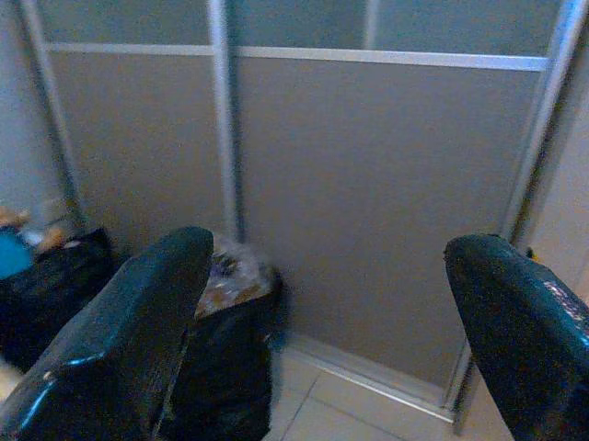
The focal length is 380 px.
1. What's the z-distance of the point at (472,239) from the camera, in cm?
9.4 cm.
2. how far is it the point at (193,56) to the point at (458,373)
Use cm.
95.3 cm.
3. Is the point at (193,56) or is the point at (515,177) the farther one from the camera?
The point at (193,56).
